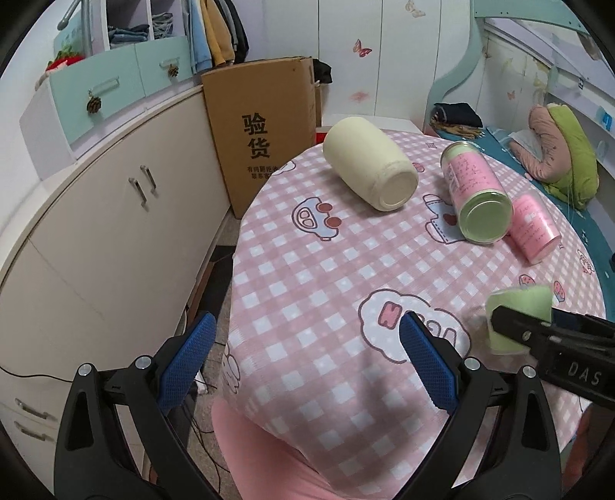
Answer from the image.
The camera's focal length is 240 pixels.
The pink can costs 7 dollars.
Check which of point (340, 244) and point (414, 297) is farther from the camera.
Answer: Point (340, 244), by depth.
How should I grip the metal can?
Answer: Gently around its sides, without squeezing hard.
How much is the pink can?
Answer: The pink can costs 7 dollars.
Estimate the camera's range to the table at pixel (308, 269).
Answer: That's 203 millimetres.
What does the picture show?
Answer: A black gripper with blue pads faces a bed with a pink and white checked cover, holding a can and several cylindrical items, with cabinets and a cardboard box nearby.
